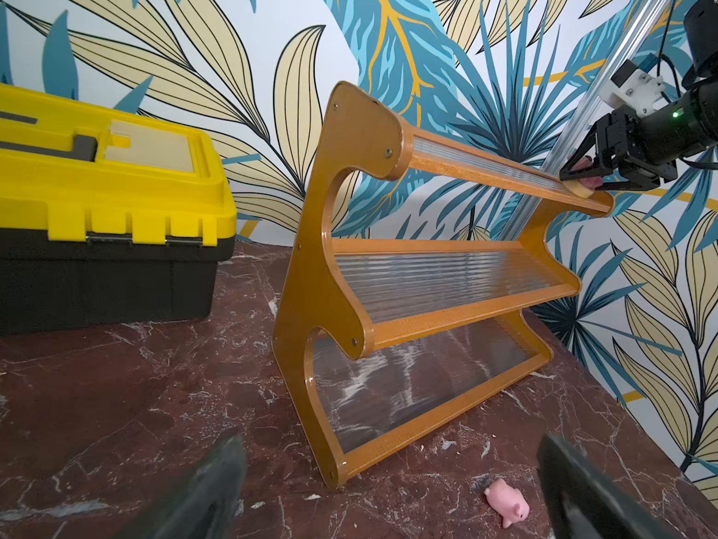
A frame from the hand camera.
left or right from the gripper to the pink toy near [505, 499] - right
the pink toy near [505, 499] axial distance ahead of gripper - 143 mm
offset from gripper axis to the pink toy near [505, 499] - right by 132 mm / down by 286 mm
